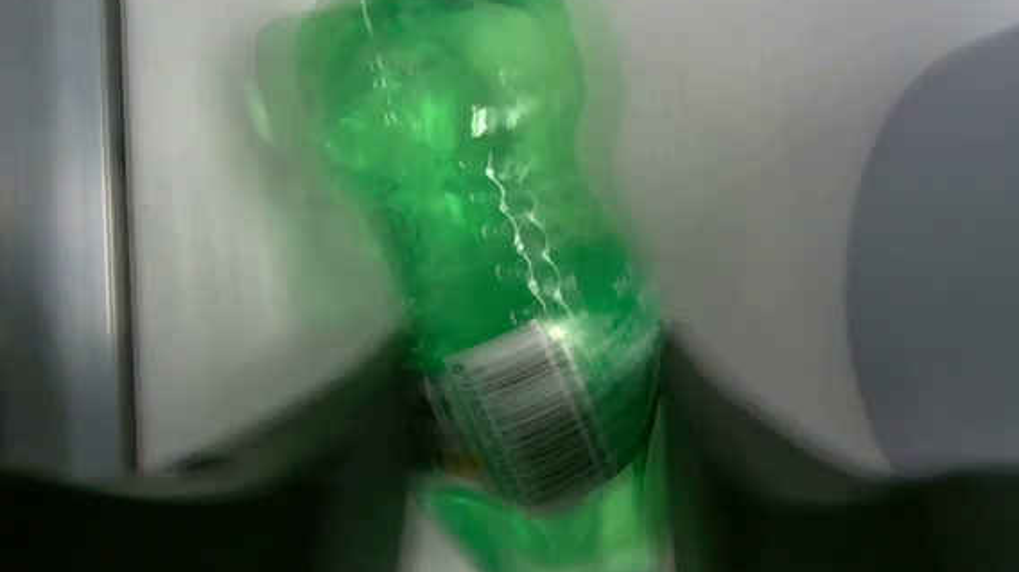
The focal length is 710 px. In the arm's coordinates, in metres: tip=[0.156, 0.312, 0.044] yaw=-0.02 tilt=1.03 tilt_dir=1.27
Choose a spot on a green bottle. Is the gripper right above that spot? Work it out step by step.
Green bottle: pixel (503, 302)
Spot straight below the gripper: (544, 336)
Offset right in the picture ~ -0.019 m
Offset up in the picture ~ 0.007 m
Picture right, in the arm's axes = (cos(yaw), sin(yaw)) = (cos(-0.02), sin(-0.02)) = (1.000, -0.020)
Picture up, in the arm's axes = (-sin(yaw), cos(yaw)) = (0.020, 1.000)
Move = offset right * picture right + offset up * picture up = -0.019 * (1.000, -0.020) + 0.007 * (0.020, 1.000) = (-0.019, 0.007) m
Goal = tip + move = (0.156, 0.312) + (-0.019, 0.007) = (0.137, 0.319) m
Length of the move = sqrt((-0.019)**2 + 0.007**2) = 0.02025 m
Lined up (within 0.02 m)? 0.02025 >= 0.02, so no
